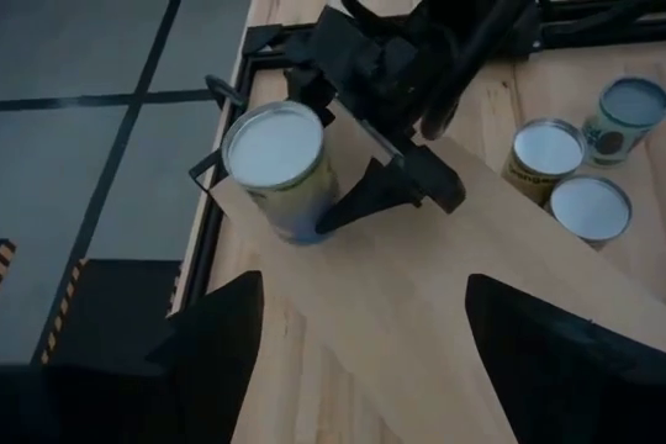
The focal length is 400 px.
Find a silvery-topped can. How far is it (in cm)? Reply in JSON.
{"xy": [635, 102], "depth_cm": 40.9}
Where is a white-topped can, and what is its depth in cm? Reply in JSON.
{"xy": [588, 205], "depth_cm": 35.4}
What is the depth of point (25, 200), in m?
1.745
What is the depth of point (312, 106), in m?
0.314
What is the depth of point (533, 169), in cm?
38.2
